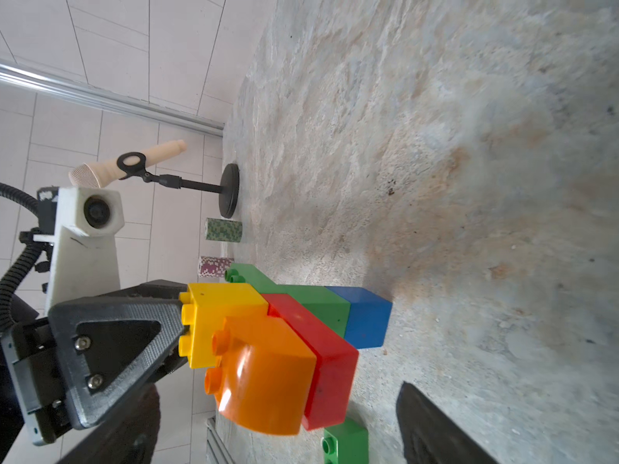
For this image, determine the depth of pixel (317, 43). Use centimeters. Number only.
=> 32.5
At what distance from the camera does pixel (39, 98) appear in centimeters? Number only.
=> 57.3
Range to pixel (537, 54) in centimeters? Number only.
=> 14.6
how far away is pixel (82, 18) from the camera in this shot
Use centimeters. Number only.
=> 46.8
